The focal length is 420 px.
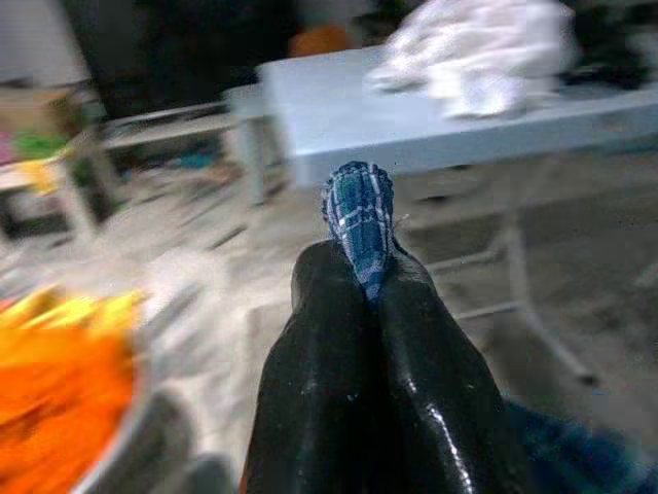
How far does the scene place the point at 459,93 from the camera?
20.27 inches

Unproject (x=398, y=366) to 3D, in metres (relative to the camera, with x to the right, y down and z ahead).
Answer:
(0.009, 0.017, 0.060)

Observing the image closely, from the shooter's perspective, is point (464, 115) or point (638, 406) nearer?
point (464, 115)

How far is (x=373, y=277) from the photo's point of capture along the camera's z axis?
0.077m

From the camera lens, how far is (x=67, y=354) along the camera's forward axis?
419 mm

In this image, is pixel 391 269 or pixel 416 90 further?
pixel 416 90

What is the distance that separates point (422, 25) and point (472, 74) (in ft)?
0.452

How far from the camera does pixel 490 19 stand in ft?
1.779

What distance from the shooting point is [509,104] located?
49.6cm

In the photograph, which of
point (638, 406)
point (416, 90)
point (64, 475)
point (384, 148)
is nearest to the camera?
point (64, 475)

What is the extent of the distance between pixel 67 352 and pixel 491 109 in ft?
1.759

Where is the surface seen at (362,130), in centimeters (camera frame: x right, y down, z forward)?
(3.6, -14.2, 51.8)

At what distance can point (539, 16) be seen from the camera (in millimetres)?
514

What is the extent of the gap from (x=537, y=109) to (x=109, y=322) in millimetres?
573

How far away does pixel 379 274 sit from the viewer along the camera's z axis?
77 mm

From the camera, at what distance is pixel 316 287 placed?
71 millimetres

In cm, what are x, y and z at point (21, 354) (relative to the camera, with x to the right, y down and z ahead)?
(-30.4, 10.6, 40.8)

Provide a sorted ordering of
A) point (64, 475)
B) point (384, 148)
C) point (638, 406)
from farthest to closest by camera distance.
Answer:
point (638, 406)
point (384, 148)
point (64, 475)

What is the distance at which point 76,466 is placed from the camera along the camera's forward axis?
35.7cm

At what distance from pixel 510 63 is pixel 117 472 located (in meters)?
0.616

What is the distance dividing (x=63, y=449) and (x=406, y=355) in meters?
0.421

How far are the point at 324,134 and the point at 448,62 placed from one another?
0.706 ft

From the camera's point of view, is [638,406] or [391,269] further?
[638,406]
